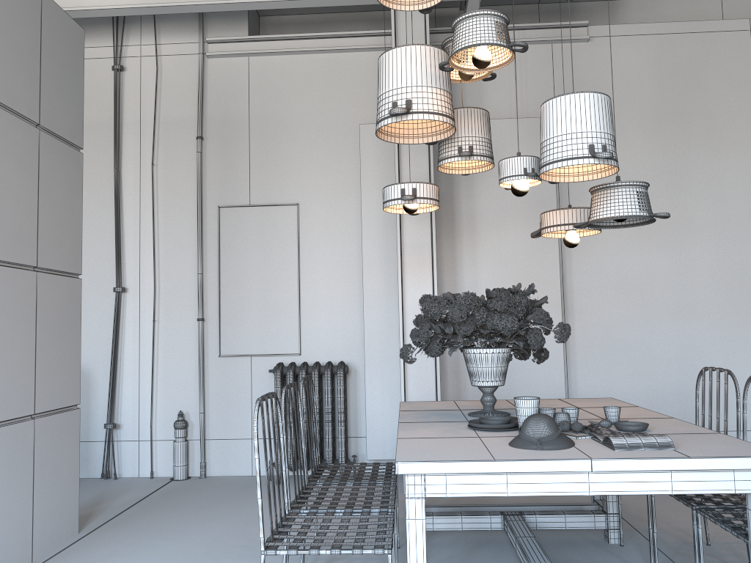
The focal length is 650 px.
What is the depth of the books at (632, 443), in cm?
229.6
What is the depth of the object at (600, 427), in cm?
256.3
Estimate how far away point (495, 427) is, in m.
2.73
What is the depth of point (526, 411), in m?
2.51
